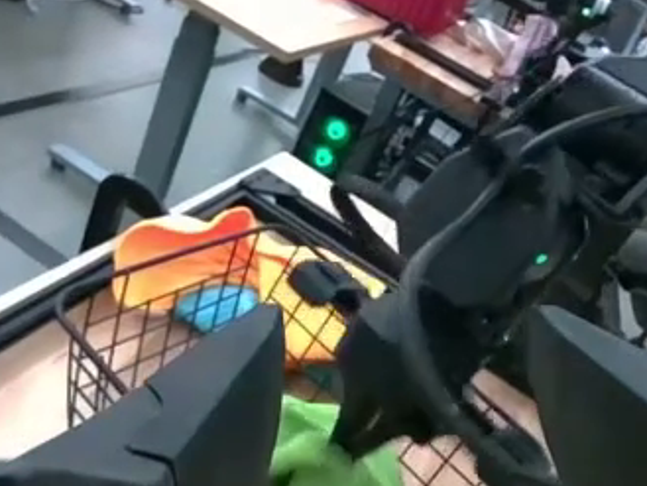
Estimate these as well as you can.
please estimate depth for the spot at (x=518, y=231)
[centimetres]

I'd say 26.5 cm.

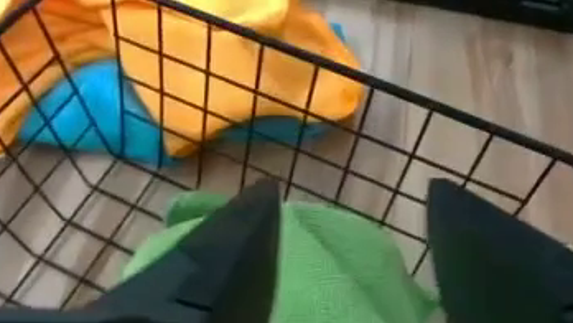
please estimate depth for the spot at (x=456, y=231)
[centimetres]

I'd say 8.8 cm.

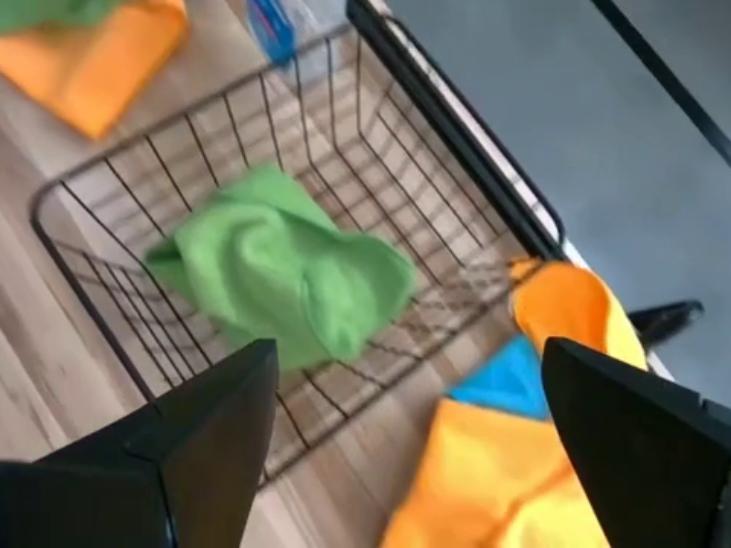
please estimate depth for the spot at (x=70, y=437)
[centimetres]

I'd say 37.6 cm.

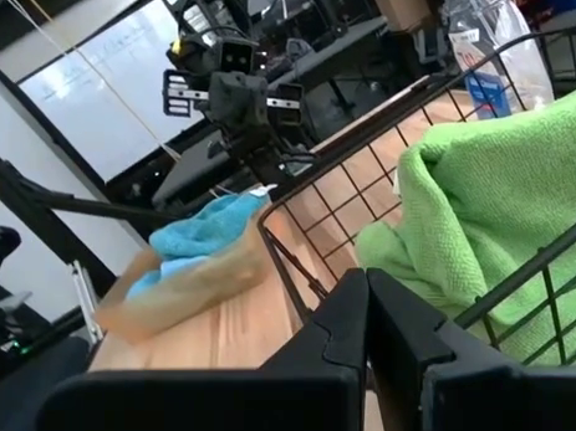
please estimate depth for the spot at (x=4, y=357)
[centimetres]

I'd say 79.8 cm.

